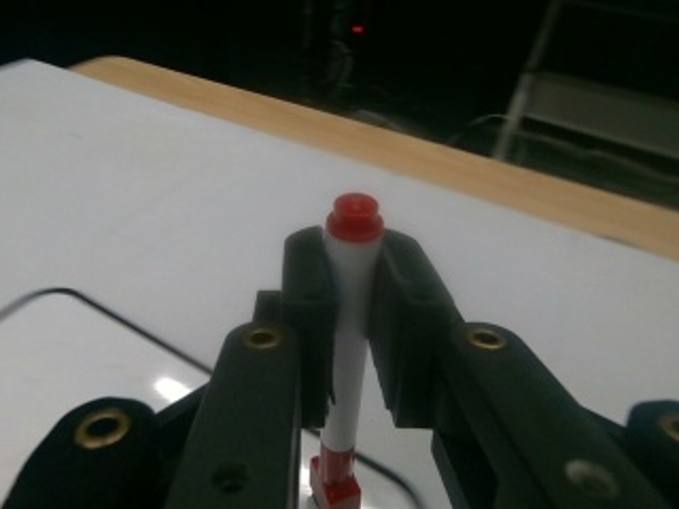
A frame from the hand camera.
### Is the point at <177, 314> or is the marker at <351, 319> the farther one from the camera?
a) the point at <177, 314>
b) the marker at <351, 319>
a

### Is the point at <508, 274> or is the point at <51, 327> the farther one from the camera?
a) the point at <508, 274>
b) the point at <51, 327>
a

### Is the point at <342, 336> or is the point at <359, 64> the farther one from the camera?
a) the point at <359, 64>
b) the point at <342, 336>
a

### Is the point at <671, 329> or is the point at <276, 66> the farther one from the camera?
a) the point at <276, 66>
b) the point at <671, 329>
a

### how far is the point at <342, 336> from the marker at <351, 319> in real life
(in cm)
0.4 cm

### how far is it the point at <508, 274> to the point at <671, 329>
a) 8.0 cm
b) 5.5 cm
a

